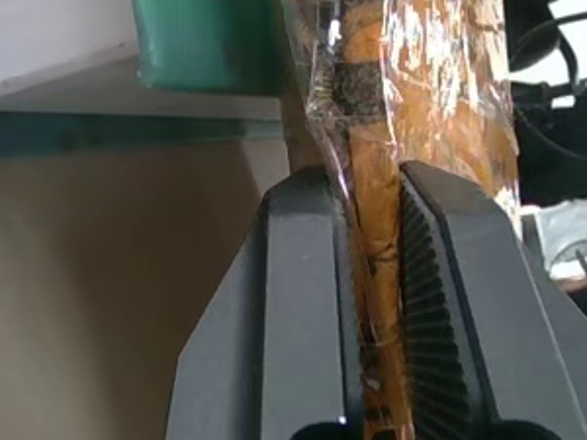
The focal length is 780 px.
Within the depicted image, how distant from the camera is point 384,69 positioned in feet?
0.294

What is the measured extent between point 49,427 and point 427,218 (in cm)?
7.5

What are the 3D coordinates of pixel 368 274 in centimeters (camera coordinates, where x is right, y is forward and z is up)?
(0.9, 9.1, -0.6)

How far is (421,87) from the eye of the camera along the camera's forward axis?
10.4 cm

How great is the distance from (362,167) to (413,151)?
0.014 m

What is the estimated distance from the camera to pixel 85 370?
134mm

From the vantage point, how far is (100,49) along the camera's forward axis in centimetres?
10.0

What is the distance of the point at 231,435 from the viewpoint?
0.063 m

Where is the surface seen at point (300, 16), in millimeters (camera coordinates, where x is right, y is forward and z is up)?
(1, 87, 24)

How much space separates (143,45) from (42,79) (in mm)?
25

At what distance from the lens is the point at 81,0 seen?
0.101 meters

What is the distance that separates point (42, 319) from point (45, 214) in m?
0.018

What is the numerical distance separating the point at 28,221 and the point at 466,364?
8.6 centimetres

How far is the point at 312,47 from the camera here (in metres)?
0.088

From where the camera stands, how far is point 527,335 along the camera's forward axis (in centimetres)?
6.8

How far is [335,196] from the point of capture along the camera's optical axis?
0.087 metres

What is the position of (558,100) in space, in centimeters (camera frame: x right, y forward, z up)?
(17.3, 50.0, 7.8)
